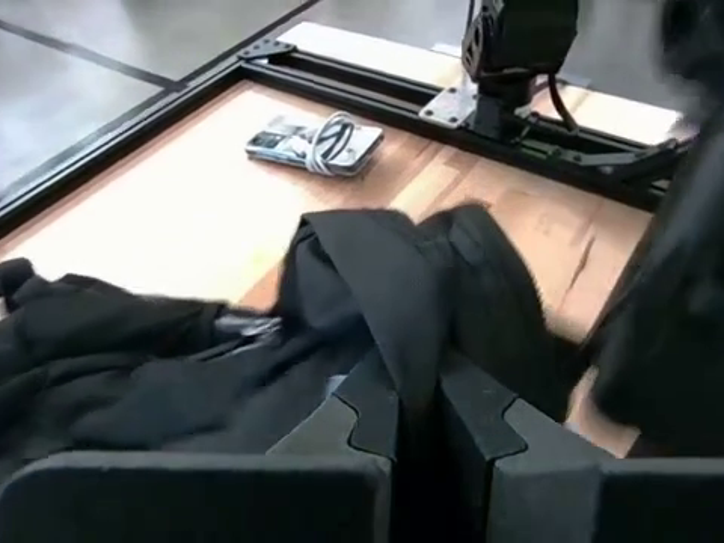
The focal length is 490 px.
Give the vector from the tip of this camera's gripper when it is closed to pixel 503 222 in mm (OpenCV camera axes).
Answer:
(122, -66, 349)

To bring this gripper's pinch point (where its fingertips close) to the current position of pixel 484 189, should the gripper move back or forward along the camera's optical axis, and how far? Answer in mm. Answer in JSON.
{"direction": "forward", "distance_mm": 383}

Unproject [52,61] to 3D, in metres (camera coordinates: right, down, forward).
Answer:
(-1.726, -1.171, 2.710)

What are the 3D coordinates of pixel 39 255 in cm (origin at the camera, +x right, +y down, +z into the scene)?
(-31.8, -1.6, 48.0)

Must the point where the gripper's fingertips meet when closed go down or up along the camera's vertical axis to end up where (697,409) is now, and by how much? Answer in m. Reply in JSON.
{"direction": "down", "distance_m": 0.027}

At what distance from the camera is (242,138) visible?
0.587m

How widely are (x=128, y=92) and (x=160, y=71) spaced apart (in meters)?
0.217

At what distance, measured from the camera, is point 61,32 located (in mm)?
2946

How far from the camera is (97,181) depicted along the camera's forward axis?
55.3 centimetres

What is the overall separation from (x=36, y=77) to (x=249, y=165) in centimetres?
276.9

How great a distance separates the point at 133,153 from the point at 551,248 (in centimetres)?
48.4

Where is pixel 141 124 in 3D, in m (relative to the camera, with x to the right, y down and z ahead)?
(-0.268, -0.179, 0.593)

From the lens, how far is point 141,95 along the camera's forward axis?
2.408 metres

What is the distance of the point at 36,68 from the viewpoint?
2667 mm

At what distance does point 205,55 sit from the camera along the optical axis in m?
2.626

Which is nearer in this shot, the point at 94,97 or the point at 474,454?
the point at 474,454

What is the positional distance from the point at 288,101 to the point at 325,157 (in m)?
0.166

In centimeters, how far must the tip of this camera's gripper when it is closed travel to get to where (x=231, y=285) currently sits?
34.8

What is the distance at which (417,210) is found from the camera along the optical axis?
1.573ft

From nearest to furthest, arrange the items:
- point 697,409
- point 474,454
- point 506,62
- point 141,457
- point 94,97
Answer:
1. point 141,457
2. point 474,454
3. point 697,409
4. point 506,62
5. point 94,97

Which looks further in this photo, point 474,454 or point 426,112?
point 426,112

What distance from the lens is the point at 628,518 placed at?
36 mm

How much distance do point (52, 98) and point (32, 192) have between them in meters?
2.401

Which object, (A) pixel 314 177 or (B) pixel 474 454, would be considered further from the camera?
(A) pixel 314 177

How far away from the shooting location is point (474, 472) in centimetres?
6.6

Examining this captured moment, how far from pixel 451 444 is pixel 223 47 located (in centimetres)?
297.5

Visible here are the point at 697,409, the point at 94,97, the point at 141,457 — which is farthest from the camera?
the point at 94,97
